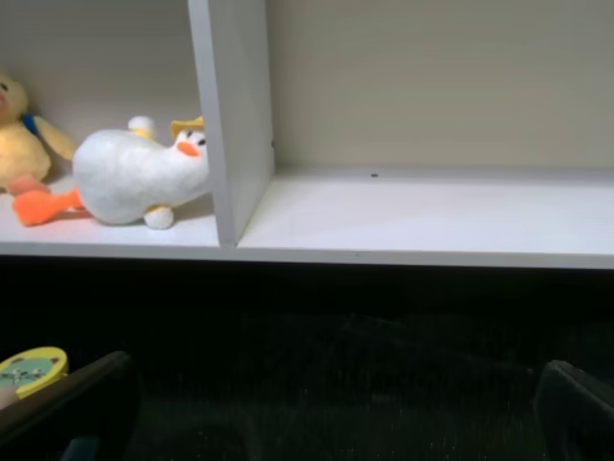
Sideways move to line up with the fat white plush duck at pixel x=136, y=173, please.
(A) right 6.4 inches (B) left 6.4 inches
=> B
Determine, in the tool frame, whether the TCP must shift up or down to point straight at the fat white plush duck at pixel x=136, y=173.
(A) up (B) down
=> B
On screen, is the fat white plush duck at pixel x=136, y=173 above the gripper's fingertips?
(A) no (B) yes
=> B
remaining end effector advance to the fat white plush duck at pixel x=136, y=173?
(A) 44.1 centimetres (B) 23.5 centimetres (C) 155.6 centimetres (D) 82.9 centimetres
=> B
